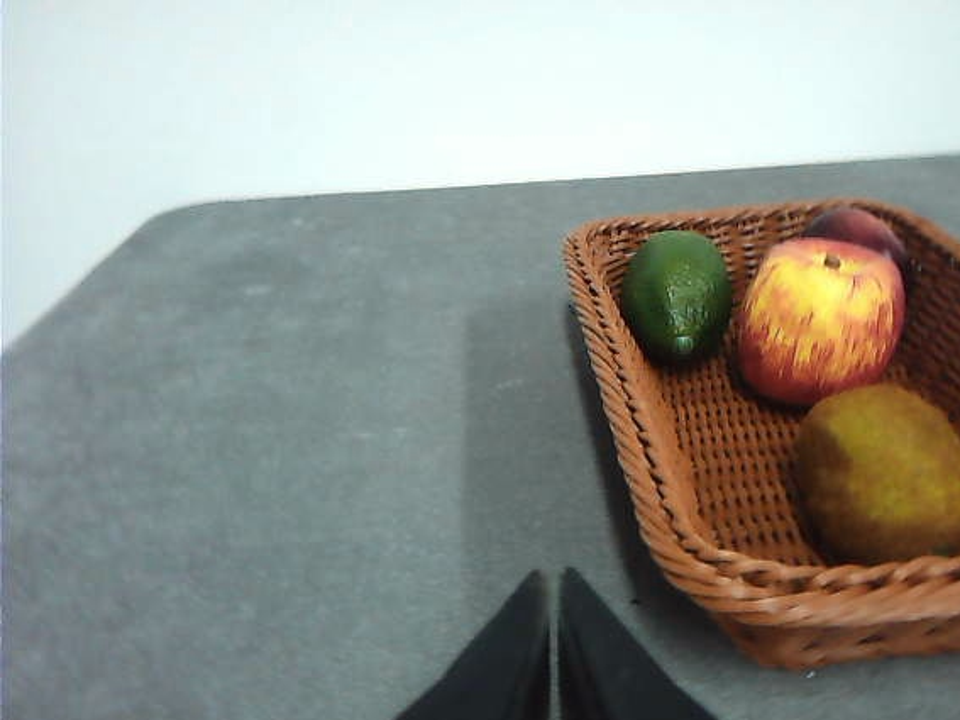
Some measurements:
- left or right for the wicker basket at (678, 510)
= right
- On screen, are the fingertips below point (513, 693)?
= no
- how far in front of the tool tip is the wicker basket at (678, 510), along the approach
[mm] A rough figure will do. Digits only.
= 92
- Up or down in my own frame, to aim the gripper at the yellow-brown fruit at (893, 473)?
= down
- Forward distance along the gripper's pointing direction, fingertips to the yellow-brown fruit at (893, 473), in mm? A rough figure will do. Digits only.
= 122
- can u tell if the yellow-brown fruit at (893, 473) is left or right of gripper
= right
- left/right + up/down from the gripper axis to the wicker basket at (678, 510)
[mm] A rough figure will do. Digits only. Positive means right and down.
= (34, 34)
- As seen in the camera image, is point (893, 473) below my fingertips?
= no
